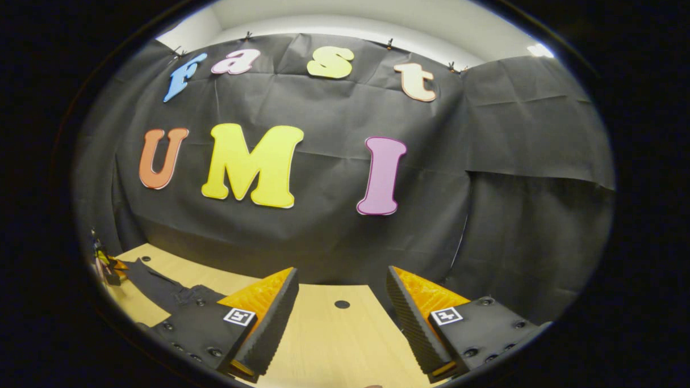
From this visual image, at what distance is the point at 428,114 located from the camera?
67.7 centimetres

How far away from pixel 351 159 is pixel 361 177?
80mm

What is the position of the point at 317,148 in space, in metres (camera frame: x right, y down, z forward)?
(-0.094, -0.175, 0.596)

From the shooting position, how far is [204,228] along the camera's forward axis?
1.706ft

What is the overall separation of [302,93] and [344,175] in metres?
0.404

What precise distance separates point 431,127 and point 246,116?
0.740m

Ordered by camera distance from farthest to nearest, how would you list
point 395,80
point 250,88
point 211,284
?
1. point 395,80
2. point 250,88
3. point 211,284

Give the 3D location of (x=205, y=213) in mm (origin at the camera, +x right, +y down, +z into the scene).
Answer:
(-505, 77, 516)

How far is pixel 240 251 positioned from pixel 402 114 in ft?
2.910

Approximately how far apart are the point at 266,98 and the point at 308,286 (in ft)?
2.807

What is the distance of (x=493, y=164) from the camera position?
22.87 inches

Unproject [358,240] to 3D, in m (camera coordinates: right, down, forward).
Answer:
(0.051, 0.198, 0.657)

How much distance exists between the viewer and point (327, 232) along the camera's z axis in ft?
2.037

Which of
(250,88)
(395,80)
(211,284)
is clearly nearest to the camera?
(211,284)

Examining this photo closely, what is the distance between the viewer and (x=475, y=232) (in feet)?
2.132

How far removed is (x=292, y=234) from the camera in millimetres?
589

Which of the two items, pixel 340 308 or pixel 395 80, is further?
pixel 395 80

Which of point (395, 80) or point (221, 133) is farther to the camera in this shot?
point (395, 80)

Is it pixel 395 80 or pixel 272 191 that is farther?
pixel 395 80

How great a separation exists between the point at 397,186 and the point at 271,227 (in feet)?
1.580

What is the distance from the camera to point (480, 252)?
600 millimetres

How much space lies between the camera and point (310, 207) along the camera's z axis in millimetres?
594

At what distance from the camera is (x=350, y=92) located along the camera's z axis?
63.7cm
